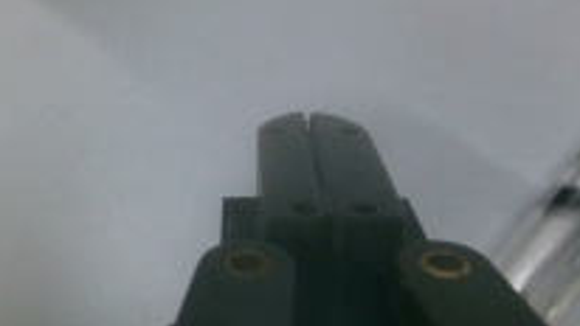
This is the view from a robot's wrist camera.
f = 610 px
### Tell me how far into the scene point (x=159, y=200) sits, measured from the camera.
0.135 m.

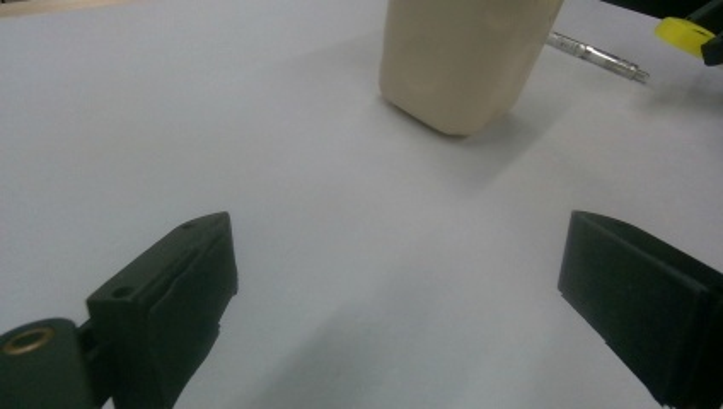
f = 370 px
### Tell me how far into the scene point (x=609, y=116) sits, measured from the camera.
0.284 m.

